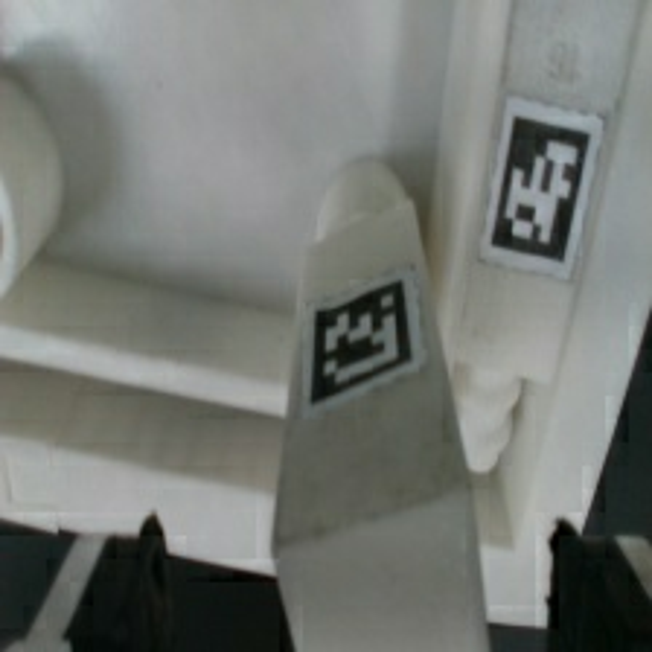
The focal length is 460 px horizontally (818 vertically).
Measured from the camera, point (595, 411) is 13.7 cm away.
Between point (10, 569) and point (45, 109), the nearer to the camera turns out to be point (45, 109).
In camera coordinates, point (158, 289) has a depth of 15.5 cm.
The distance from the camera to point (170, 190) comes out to 14.8 cm.
